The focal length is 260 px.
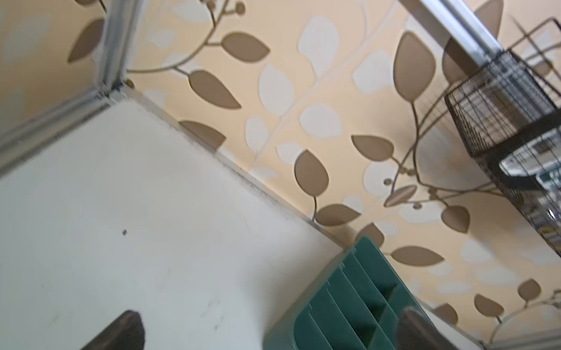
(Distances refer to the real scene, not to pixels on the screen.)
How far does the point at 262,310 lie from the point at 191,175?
0.25 metres

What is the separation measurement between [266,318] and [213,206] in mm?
195

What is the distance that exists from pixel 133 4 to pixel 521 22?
56.6 cm

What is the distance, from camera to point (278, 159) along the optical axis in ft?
1.82

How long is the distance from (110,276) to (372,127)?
456 mm

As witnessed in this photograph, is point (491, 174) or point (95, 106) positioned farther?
point (95, 106)

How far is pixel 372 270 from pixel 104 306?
468 millimetres

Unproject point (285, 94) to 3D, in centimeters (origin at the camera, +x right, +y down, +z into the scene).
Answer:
(0.7, -13.6, 47.5)

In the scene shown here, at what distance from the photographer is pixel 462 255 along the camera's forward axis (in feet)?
2.01

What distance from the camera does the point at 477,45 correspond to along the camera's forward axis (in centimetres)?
36.7

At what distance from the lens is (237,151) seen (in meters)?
0.56

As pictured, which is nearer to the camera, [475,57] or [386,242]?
[475,57]

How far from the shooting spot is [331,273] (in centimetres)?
42.7

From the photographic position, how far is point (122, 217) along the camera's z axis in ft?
1.17

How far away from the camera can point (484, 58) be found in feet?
1.22

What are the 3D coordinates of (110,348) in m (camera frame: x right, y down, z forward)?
(-0.050, 0.047, 0.073)

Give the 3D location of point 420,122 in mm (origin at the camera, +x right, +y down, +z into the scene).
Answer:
(239, -85, 459)

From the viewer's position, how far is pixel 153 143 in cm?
46.0

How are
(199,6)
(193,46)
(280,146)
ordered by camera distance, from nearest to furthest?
(199,6)
(193,46)
(280,146)

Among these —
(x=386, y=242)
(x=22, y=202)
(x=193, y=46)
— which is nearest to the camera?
(x=22, y=202)

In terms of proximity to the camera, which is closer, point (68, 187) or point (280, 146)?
point (68, 187)

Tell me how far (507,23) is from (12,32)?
620 mm

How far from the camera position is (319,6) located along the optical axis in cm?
38.9
